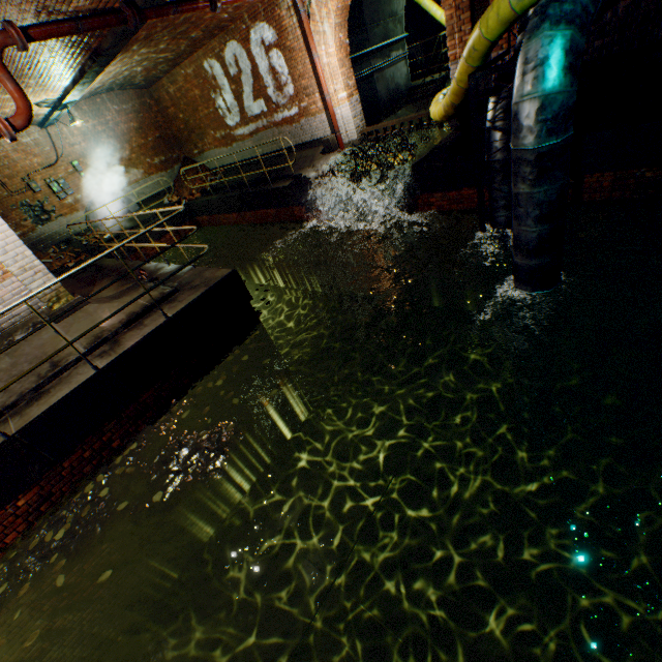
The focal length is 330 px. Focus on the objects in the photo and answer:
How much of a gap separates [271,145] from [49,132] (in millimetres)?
8723

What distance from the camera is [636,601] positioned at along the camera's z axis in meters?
5.00

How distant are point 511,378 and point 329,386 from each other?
4881mm

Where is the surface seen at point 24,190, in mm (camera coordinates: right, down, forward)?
(-11785, -5386, 12719)

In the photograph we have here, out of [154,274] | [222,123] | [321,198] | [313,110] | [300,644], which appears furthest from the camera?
[222,123]

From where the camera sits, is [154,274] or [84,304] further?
[154,274]

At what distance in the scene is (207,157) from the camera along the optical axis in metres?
15.8

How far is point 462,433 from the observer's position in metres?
7.95

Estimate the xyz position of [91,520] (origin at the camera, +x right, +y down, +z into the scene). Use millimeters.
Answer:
(-3756, 2977, 5191)

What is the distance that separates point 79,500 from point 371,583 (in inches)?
204

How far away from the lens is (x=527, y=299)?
4969 mm

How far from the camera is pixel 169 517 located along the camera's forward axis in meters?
6.17

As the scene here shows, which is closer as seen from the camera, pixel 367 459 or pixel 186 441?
pixel 186 441

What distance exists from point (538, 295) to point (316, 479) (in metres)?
5.97

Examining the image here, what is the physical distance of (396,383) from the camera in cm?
952

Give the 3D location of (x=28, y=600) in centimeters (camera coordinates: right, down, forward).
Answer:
(-434, 387, 475)

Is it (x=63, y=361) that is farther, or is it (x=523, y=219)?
(x=63, y=361)

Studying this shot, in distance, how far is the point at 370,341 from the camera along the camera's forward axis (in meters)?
11.1

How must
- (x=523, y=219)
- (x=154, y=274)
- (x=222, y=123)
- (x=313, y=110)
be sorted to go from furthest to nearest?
(x=222, y=123), (x=313, y=110), (x=154, y=274), (x=523, y=219)

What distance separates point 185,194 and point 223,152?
9.15ft

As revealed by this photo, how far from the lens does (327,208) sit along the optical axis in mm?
10297

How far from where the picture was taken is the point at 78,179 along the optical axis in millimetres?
13852

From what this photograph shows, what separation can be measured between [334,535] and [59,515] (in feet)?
15.8
